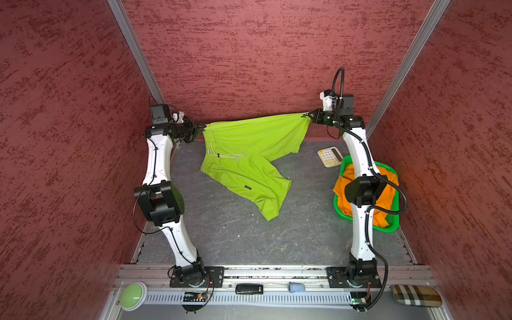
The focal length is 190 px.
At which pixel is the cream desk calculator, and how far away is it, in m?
(330, 157), 1.139 m
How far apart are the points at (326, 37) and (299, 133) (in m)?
0.436
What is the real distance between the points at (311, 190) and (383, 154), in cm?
47.1
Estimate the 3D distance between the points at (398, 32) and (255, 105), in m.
0.709
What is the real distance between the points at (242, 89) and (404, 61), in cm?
77.6
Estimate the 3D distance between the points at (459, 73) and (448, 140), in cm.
23.4
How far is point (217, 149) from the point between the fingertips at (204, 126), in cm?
16.7
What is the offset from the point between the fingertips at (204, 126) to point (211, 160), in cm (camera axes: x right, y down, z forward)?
-1.2, 15.4, 16.6
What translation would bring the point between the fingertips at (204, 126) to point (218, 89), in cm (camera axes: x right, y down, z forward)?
3.5, -21.5, 13.1
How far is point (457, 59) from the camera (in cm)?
68.0
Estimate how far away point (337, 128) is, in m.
0.709
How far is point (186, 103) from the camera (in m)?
1.078
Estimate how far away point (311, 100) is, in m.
1.055
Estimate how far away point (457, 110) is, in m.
0.686
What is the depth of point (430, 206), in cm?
78.1
